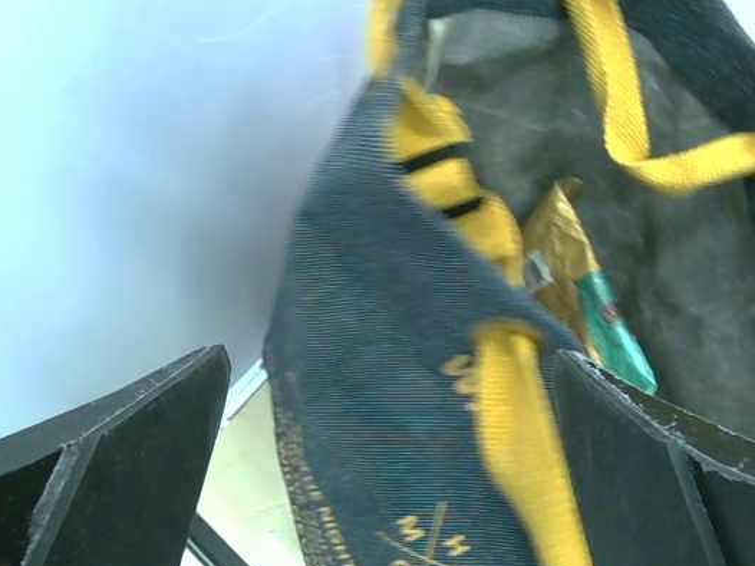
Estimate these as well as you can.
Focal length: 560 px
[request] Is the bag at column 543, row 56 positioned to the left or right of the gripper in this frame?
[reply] I'm going with right.
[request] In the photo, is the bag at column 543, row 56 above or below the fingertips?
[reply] In the photo, the bag at column 543, row 56 is above the fingertips.
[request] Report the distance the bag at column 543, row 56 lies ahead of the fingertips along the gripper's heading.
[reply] Approx. 179 millimeters.
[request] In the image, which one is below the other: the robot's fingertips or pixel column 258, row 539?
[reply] In the image, pixel column 258, row 539 is below the robot's fingertips.
